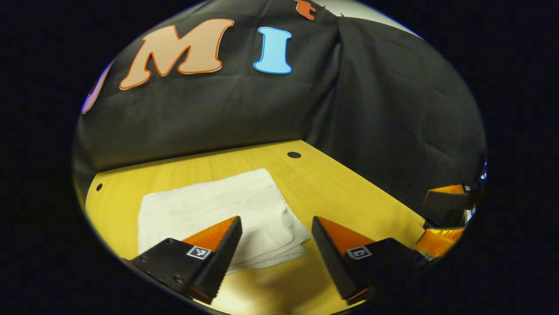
(1) What's the camera depth reading for the surface at (232, 141)?
Solution: ~49 centimetres.
(2) I want to know how far the surface at (197, 216) is from the camera.
Solution: ~21 centimetres.
(3) depth of the surface at (377, 225)
Solution: ~23 centimetres.
